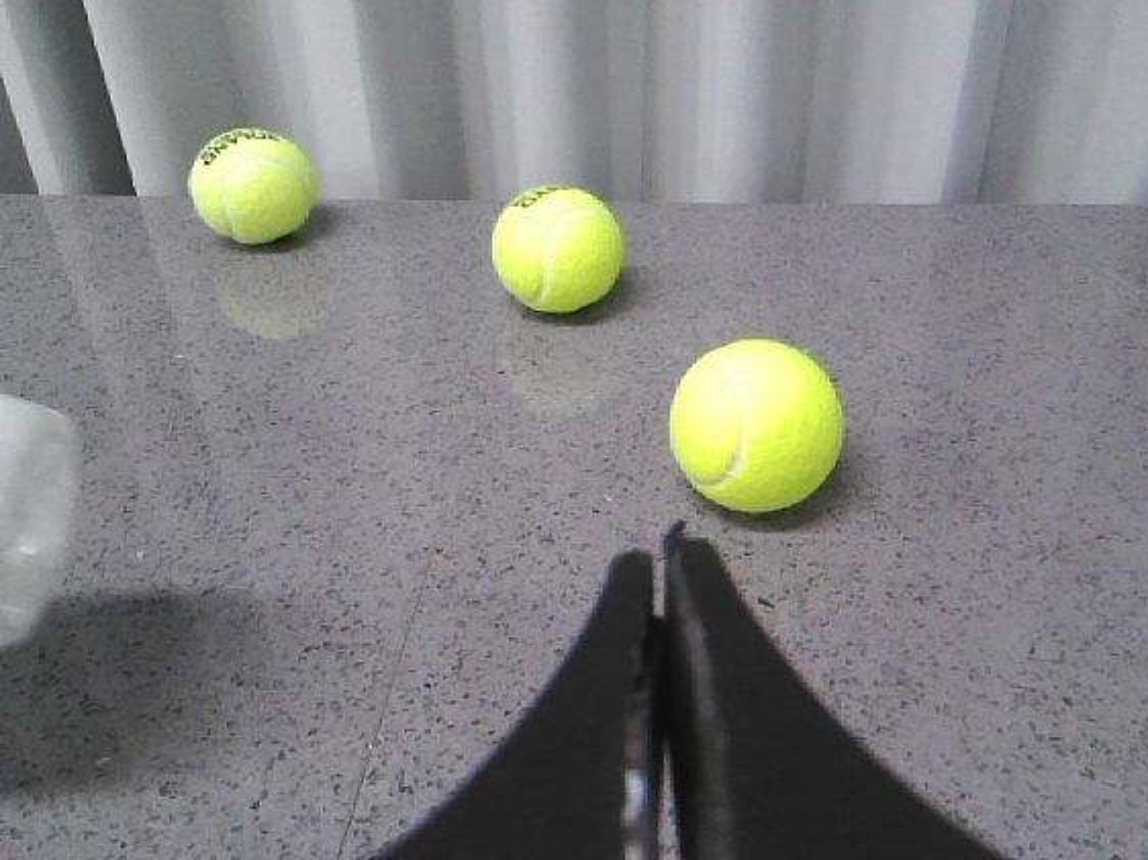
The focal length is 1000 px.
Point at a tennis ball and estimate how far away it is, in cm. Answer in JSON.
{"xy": [756, 405], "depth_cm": 36.4}
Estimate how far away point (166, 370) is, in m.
0.493
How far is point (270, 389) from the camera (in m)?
0.477
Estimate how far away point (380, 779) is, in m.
0.293
